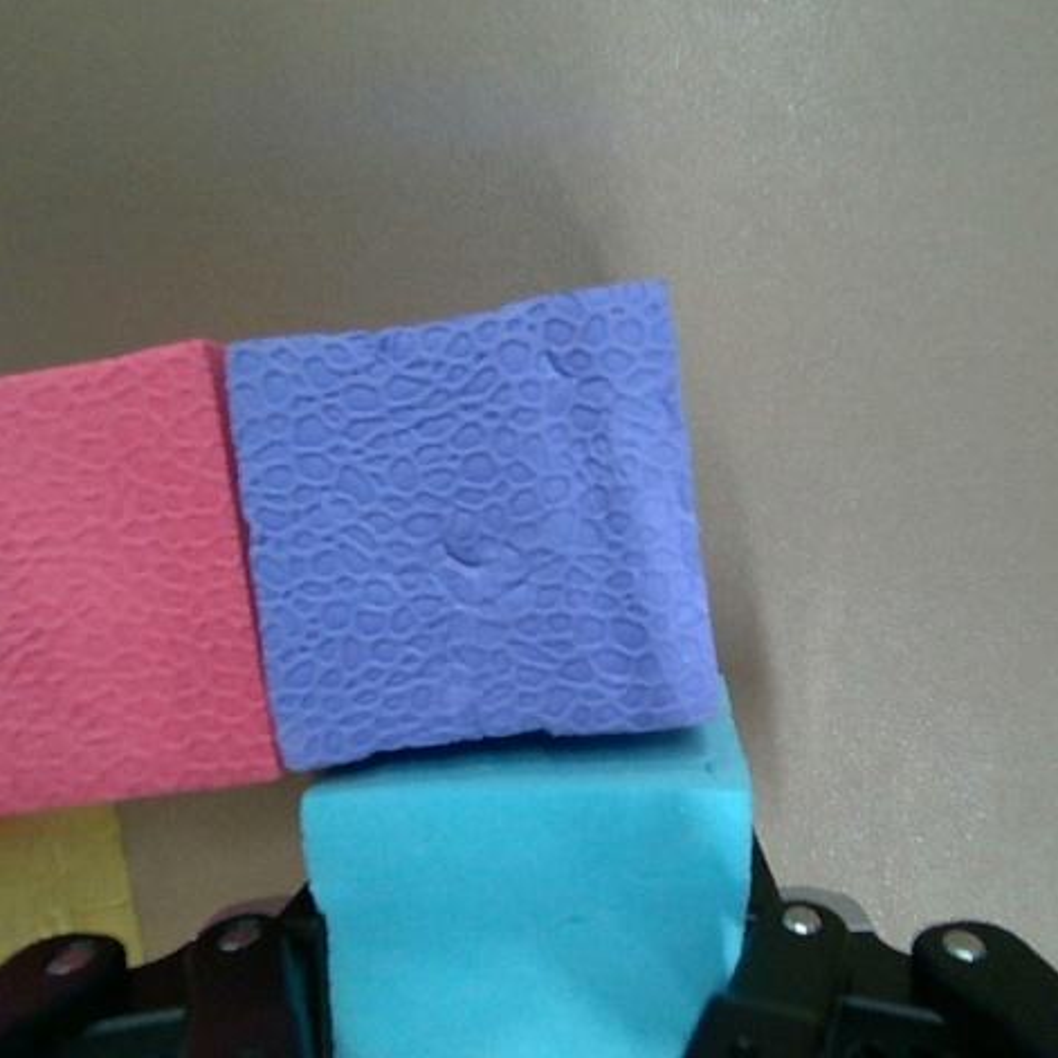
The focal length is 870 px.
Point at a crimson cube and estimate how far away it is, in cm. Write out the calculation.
Pixel: (59, 589)
Edge pixels: (25, 376), (86, 803)
Size in pixels = sqrt((86 - 25)^2 + (803 - 376)^2) = 431 px
Actual size: about 5.5 cm
Depth = focal length * actual size / size in pixels = 870 * 5.5 / 431 = 11.1 cm
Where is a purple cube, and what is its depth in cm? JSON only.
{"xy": [477, 531], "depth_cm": 11.0}
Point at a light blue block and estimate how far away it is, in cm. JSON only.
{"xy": [531, 890], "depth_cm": 11.1}
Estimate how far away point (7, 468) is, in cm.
10.8
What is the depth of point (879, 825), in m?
0.171
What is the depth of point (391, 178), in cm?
17.1
